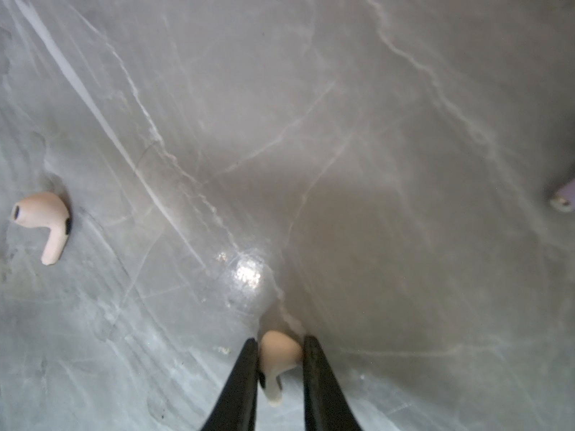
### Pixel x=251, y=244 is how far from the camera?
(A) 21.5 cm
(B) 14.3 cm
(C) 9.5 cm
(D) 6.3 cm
(C) 9.5 cm

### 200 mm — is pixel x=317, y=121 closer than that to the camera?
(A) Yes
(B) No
(A) Yes

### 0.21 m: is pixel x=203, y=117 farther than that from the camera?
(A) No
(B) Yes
(A) No

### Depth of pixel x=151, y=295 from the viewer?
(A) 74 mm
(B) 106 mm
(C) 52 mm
(B) 106 mm

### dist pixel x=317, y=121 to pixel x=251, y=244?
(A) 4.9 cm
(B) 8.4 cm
(A) 4.9 cm

